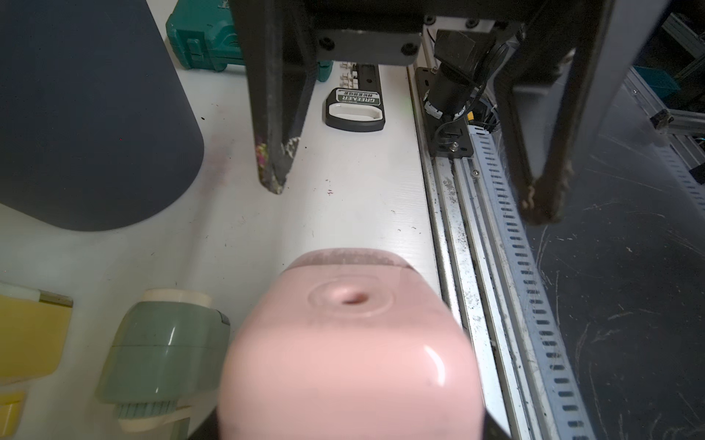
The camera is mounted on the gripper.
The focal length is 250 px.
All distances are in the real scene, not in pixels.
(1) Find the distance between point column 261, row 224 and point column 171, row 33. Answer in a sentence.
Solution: As the crow flies, point column 261, row 224 to point column 171, row 33 is 29.8 cm.
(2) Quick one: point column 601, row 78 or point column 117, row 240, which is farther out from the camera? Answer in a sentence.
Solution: Of point column 117, row 240 and point column 601, row 78, the more distant from the viewpoint is point column 117, row 240.
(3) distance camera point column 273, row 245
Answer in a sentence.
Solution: Judging by eye, point column 273, row 245 is 28.3 cm from the camera.
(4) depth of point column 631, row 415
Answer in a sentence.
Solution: The camera sees point column 631, row 415 at a depth of 25.2 cm.
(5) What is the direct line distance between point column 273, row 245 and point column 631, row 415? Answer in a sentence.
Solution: The distance from point column 273, row 245 to point column 631, row 415 is 41.3 cm.
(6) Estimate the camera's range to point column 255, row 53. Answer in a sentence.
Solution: The camera sees point column 255, row 53 at a depth of 7.0 cm.
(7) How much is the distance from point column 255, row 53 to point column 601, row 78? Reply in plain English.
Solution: Straight-line distance, point column 255, row 53 to point column 601, row 78: 9.6 cm.
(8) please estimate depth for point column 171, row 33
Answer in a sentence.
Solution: Measured from the camera, point column 171, row 33 is 34.7 cm away.
